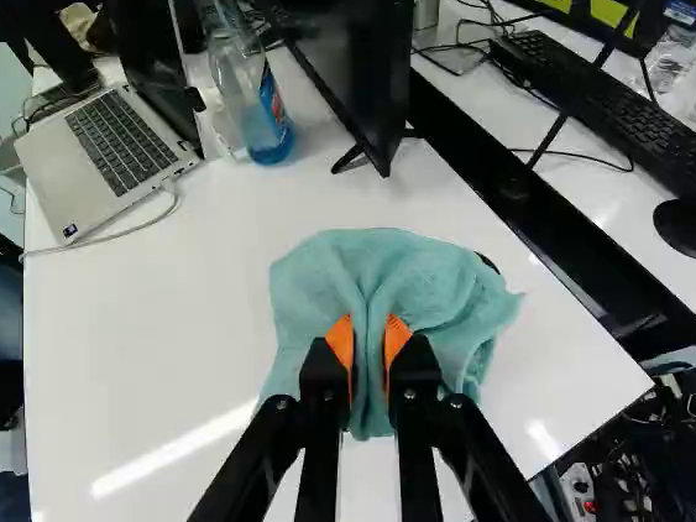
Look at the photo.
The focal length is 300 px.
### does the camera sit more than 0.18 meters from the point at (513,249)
Yes.

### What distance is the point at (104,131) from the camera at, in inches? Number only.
21

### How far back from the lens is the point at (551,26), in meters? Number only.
0.55

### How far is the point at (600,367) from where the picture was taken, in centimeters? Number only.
27

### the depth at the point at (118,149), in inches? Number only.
20

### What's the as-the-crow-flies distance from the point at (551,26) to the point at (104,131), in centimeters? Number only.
83

